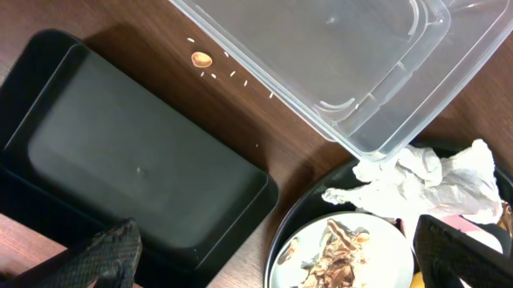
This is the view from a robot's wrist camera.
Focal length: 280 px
Turned upside down, would this picture show the white tissue on the gripper's left?
Yes.
If this photo were rotated 90 degrees clockwise, would the white tissue end up nearer the bottom or top?
Bottom.
